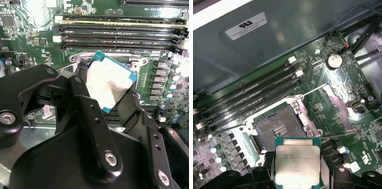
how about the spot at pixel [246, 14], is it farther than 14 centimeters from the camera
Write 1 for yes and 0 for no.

0

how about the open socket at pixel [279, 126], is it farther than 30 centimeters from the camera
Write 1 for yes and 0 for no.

0

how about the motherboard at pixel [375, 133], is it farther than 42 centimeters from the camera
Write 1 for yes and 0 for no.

0

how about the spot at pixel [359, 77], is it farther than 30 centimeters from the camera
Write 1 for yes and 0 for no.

0

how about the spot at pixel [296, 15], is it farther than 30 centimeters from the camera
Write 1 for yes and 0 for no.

0

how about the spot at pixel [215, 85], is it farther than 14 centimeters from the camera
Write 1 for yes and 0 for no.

1

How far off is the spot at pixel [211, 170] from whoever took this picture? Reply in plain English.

Around 21.6 centimeters.

